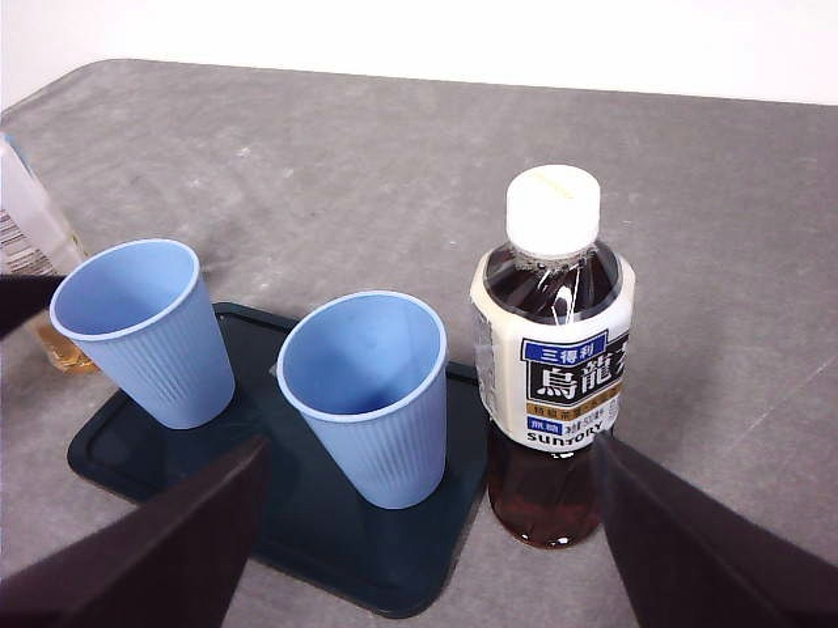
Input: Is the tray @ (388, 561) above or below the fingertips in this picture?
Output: Below
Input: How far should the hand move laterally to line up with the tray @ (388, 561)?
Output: 2 centimeters to the left
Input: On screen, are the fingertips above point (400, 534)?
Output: Yes
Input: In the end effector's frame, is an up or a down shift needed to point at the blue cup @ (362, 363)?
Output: Down
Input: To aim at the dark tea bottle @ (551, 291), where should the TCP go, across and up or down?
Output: 4 centimeters to the right / 1 centimeter up
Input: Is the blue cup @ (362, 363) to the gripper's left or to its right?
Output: Left
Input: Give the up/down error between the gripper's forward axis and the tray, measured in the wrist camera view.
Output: 17 centimeters down
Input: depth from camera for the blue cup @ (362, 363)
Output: Roughly 34 centimeters
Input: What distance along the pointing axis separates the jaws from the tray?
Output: Roughly 14 centimeters
